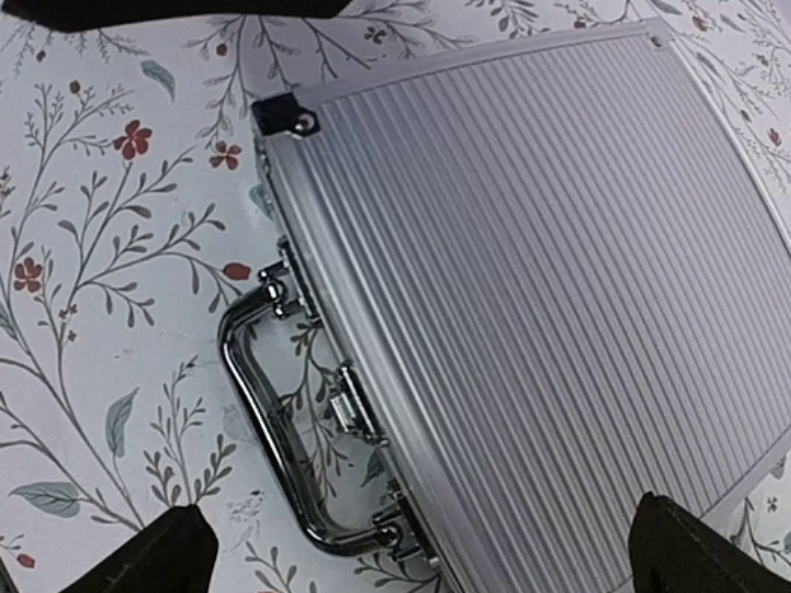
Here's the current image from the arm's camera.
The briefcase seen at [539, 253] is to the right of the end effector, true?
yes
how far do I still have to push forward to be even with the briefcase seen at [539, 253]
For the fingertips to be even with the briefcase seen at [539, 253], the arm must advance 89 millimeters.
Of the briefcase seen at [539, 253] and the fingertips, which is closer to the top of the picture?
The briefcase seen at [539, 253] is nearer the top of the picture than the fingertips.
